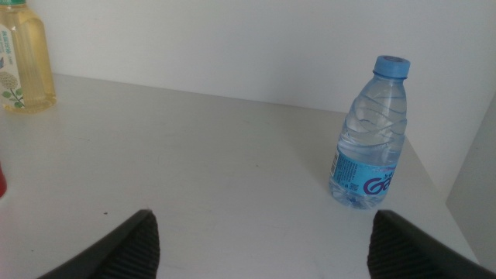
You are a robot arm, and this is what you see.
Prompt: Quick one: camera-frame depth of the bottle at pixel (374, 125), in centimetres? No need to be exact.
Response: It's roughly 34 centimetres from the lens.

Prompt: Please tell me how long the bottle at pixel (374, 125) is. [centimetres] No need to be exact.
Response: About 16 centimetres.

